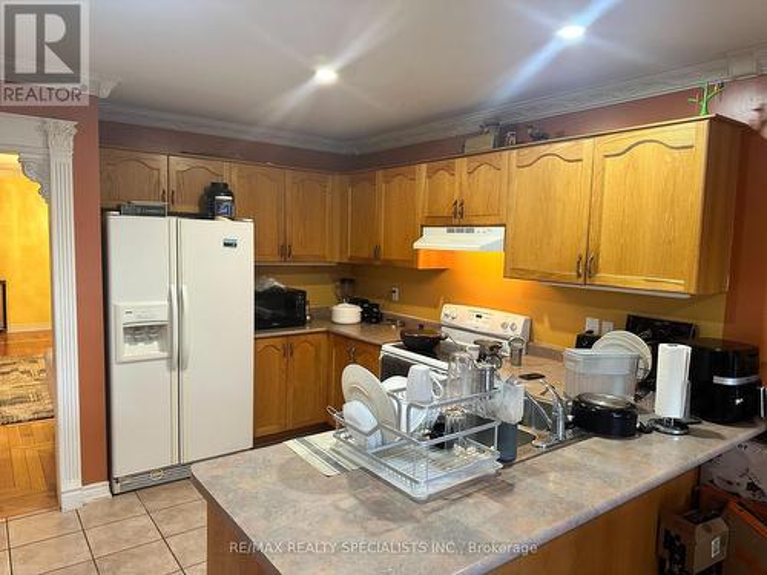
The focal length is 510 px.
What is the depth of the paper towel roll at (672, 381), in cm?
193.8
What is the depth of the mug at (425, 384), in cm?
151.3
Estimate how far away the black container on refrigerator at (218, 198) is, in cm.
359.5
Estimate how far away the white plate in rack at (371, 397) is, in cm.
154.8
